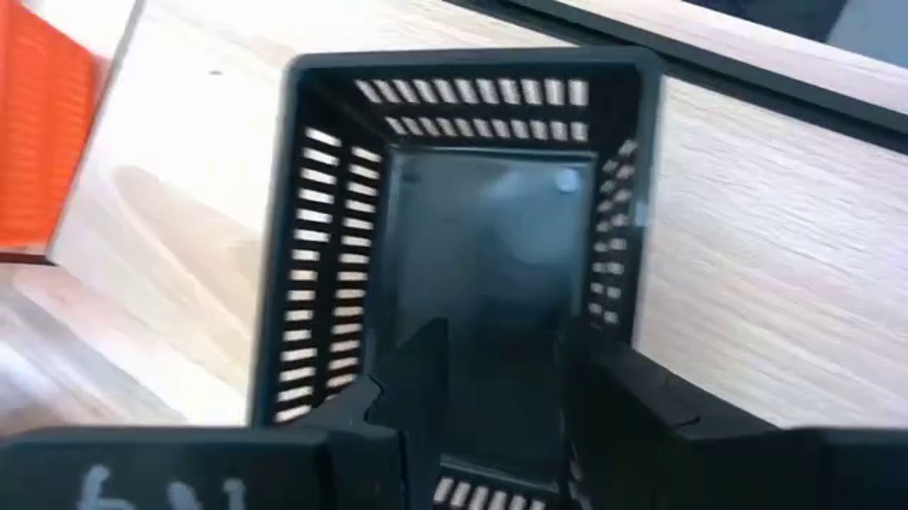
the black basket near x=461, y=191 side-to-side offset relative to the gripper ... 10 mm left
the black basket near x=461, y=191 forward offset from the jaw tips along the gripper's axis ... 81 mm
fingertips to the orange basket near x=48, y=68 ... 262 mm left, 66 mm up and 202 mm forward
